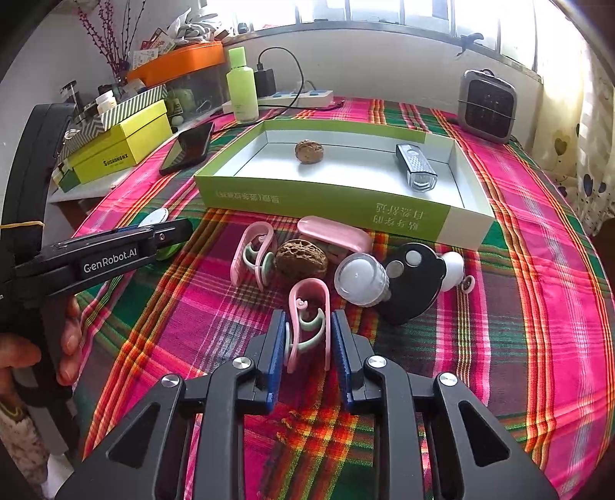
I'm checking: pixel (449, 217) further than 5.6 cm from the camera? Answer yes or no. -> Yes.
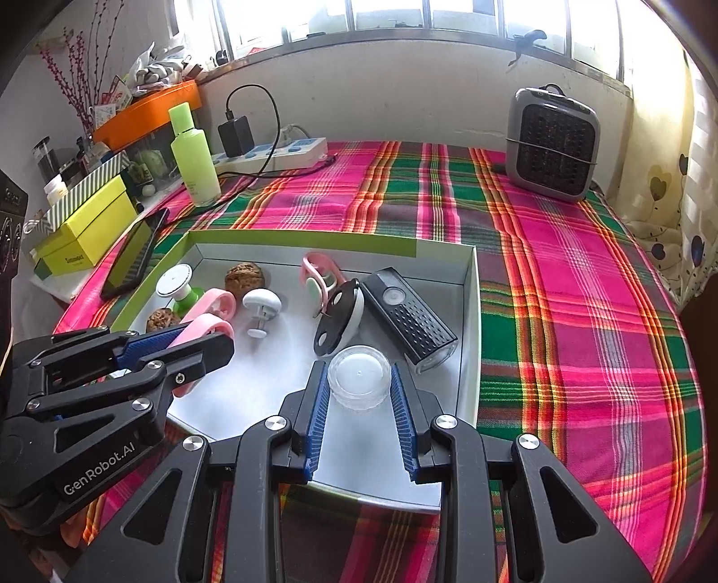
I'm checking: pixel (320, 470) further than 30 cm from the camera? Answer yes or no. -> No.
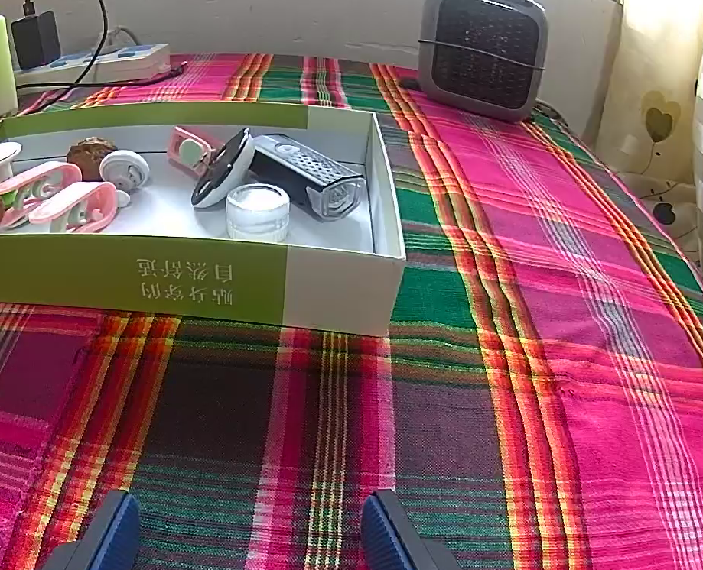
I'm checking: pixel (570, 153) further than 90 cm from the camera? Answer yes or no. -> No.
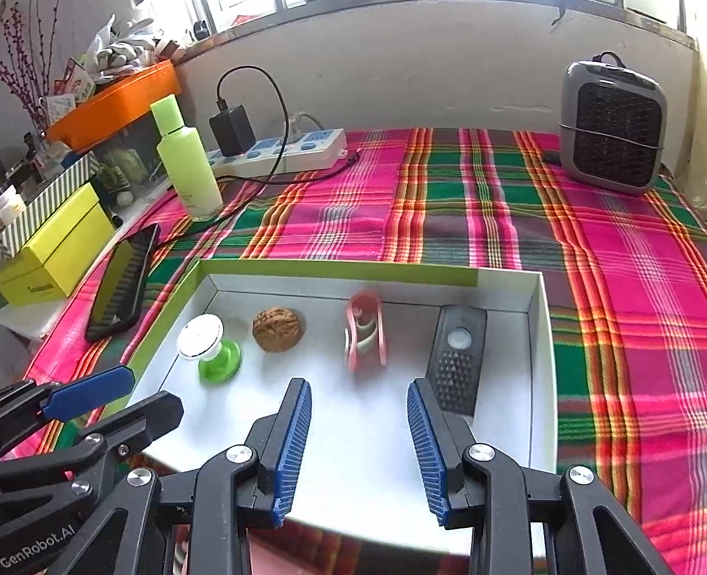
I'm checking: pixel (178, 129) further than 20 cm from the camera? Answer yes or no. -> Yes.
